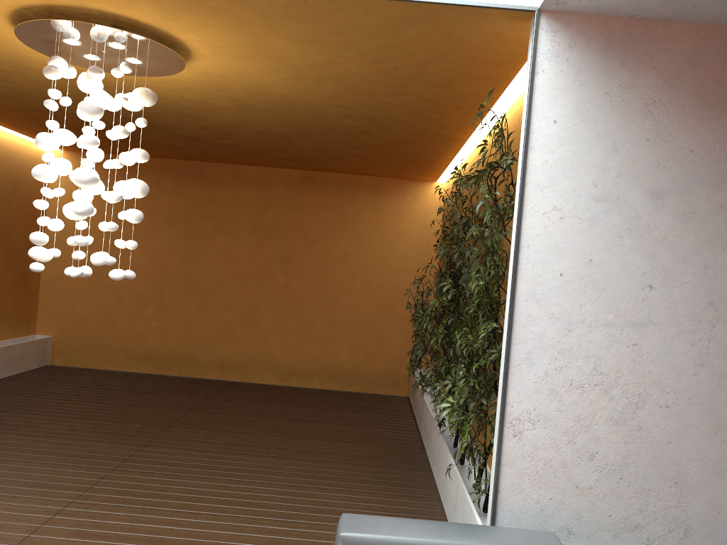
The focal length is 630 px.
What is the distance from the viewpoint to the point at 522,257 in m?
3.01

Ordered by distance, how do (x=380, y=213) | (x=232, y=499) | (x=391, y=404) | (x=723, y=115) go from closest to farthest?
(x=723, y=115), (x=232, y=499), (x=391, y=404), (x=380, y=213)

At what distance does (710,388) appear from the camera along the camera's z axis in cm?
300

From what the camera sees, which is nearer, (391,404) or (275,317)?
(391,404)

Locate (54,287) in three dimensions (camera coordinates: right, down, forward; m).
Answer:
(-4.31, 0.20, 8.77)

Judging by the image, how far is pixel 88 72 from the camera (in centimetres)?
385

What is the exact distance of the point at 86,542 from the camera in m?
3.57

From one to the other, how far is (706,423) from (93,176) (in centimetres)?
353

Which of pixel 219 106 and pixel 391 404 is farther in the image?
pixel 391 404

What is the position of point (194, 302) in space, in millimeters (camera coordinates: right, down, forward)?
(-2353, 419, 8749)

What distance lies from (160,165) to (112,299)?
1984 millimetres

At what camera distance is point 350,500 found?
4571 millimetres

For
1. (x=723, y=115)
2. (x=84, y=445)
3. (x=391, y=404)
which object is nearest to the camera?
(x=723, y=115)

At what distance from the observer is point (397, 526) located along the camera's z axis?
2544mm

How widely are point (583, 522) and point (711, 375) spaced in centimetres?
93

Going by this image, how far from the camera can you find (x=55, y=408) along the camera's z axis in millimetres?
6422

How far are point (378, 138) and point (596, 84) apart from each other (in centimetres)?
337

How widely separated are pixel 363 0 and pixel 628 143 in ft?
4.77

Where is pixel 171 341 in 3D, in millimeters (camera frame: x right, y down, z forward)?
(-2670, 962, 8754)

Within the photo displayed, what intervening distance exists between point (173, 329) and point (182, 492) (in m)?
4.57

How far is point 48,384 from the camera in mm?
7494

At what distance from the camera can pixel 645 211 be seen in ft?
9.86

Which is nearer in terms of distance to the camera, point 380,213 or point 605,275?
point 605,275
